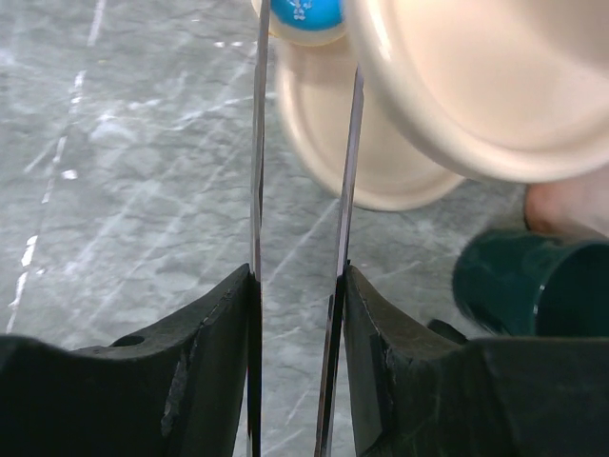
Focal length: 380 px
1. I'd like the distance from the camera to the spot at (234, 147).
24.6 cm
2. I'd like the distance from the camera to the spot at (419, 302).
29.7 cm
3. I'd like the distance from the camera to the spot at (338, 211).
27.0 cm
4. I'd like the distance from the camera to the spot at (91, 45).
21.7 cm
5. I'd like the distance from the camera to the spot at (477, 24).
13.7 cm
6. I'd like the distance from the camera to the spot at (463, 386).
3.5 cm
